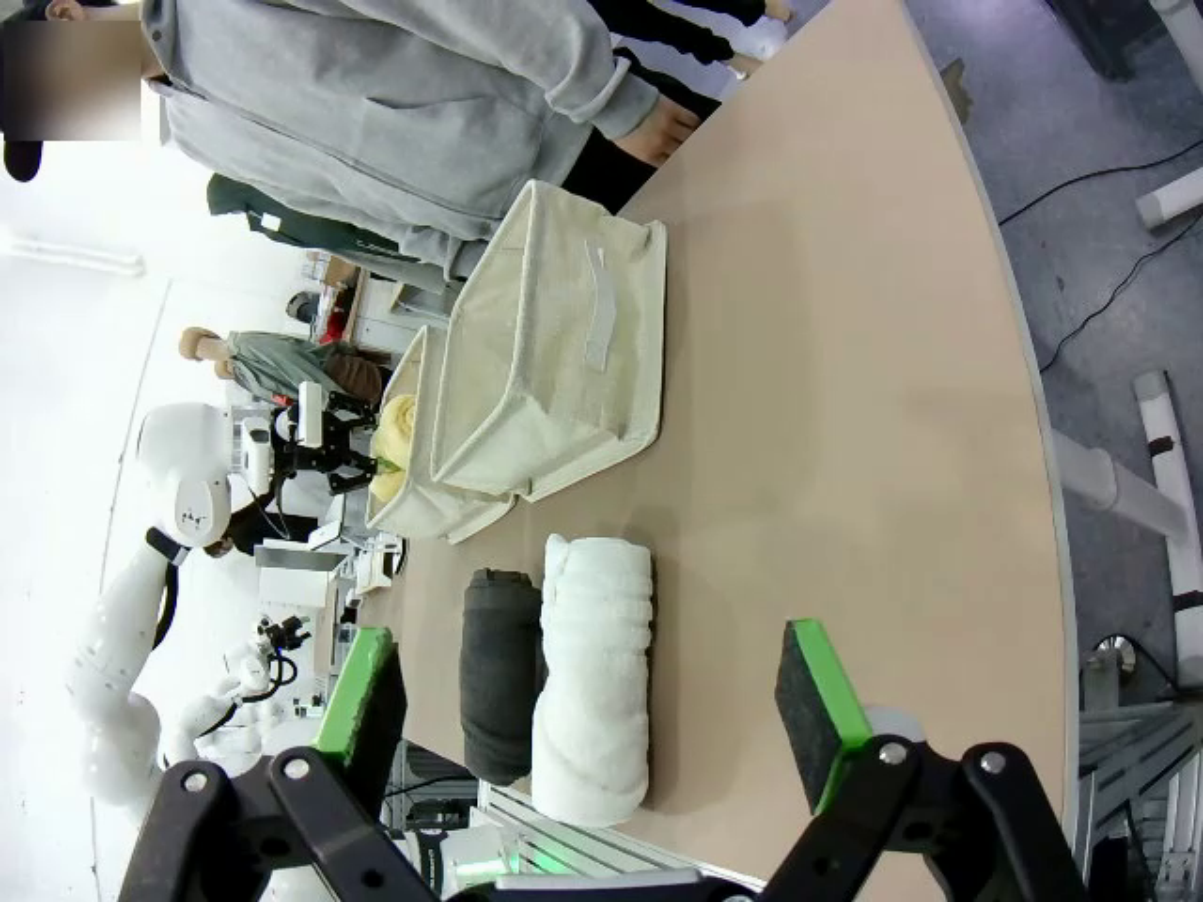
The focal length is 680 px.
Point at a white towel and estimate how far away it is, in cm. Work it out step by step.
Position in the image: (591, 713)
Endpoints: (547, 680), (647, 682)
Apparent size = √((647 − 547)² + (682 − 680)²) = 100 px
Physical size ≈ 7.3 cm
Distance from the camera = focal length × physical size ÷ apparent size = 680 × 7.3 ÷ 100 = 49.6 cm
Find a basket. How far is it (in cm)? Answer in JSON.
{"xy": [549, 393], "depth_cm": 51.2}
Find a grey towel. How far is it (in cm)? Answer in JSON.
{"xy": [502, 649], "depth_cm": 63.3}
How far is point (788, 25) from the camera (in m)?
1.91
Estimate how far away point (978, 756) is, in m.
0.09
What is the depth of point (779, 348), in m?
0.44
